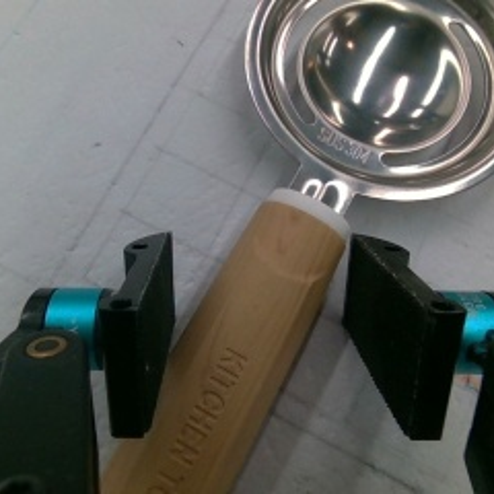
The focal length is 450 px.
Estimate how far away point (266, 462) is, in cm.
10.2
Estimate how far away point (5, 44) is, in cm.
12.8
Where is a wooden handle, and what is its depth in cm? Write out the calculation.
Position in the image: (235, 361)
Edges: (184, 332), (281, 387)
Span in pixels = sqrt((281 - 184)^2 + (387 - 332)^2) = 112 px
Physical span ≈ 2.3 cm
Distance = focal length * physical span / span in pixels = 450 * 2.3 / 112 = 9.2 cm
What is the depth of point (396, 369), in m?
0.076
